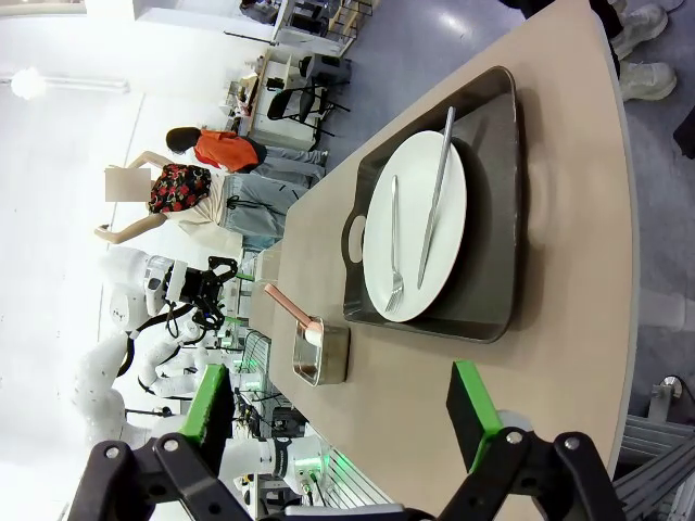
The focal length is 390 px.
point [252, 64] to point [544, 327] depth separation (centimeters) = 381
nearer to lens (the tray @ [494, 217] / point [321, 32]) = tray @ [494, 217]
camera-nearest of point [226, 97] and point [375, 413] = point [375, 413]
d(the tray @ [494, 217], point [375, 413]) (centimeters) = 35
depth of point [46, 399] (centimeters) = 366
